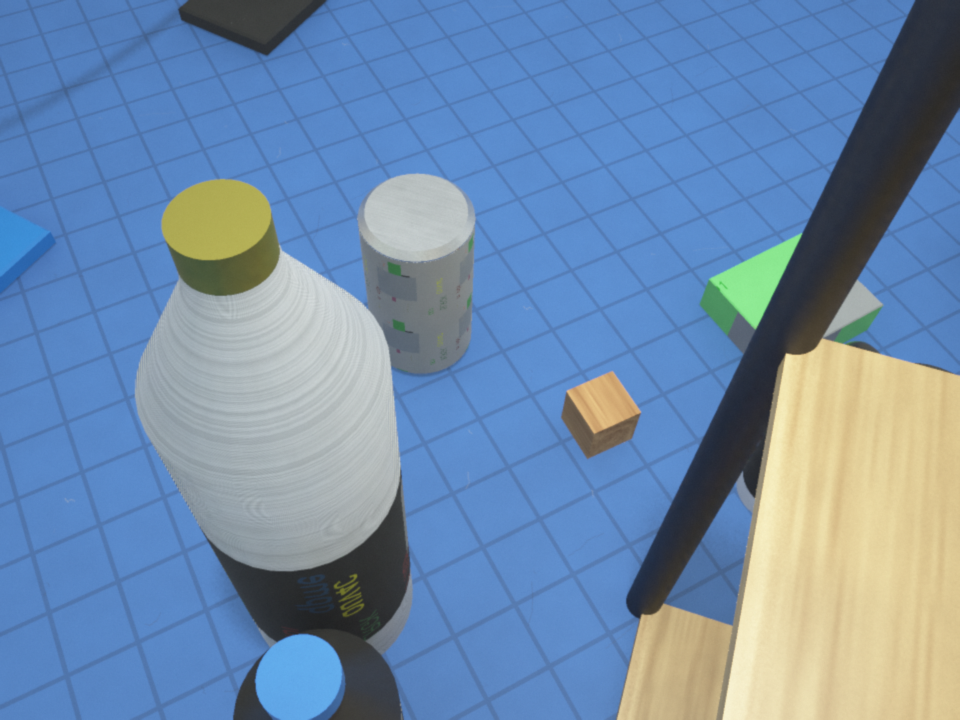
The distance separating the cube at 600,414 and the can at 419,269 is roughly 14.0 centimetres.
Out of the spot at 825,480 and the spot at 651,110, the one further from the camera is the spot at 651,110.
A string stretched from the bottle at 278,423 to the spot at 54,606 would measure 30.2 centimetres.
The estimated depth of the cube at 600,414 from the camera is 54.4 centimetres.
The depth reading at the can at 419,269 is 50.1 centimetres.
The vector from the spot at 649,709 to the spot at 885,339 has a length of 30.8 centimetres.
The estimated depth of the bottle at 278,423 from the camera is 28.6 centimetres.
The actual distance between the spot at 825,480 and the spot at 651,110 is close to 53.4 centimetres.
